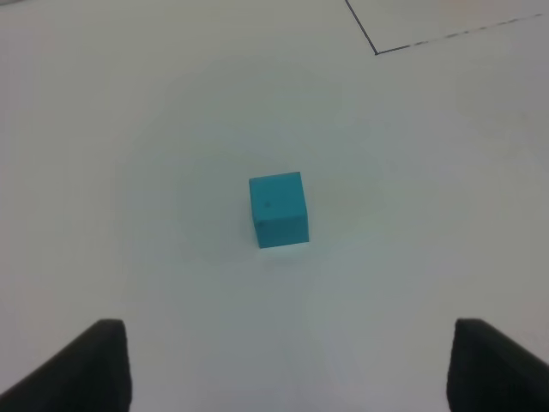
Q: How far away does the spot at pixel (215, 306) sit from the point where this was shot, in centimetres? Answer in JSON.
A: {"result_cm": 36.8}
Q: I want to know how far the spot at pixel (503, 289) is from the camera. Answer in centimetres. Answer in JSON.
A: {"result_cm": 35.8}
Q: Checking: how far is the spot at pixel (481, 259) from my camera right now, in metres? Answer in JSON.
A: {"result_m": 0.372}
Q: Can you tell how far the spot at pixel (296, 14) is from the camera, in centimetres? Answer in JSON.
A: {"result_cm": 54.8}
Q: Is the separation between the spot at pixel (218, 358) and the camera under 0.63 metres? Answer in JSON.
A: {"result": true}
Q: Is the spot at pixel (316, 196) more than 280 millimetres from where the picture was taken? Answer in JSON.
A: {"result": true}
